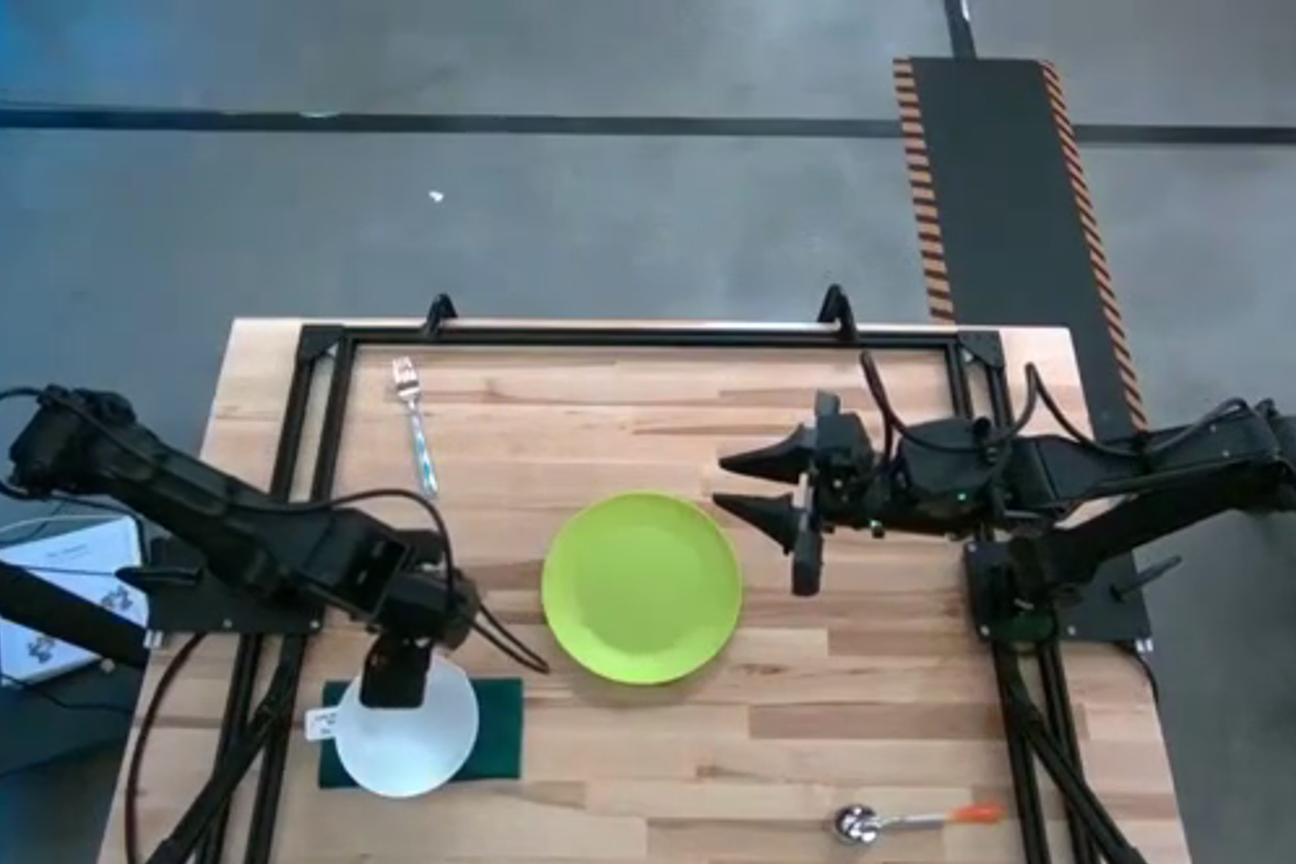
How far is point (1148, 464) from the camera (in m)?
0.66
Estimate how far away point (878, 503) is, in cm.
66.6
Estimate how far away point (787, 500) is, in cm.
67.6
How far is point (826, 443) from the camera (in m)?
0.64
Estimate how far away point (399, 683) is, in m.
0.81
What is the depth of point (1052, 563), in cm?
87.9
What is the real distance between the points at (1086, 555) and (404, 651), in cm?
71.1
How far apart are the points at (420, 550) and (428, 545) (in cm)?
1.0
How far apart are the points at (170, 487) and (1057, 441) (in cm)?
71.6
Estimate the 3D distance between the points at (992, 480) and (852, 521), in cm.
11.3
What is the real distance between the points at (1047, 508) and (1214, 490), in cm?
22.9
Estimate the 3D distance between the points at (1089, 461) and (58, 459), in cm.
84.3
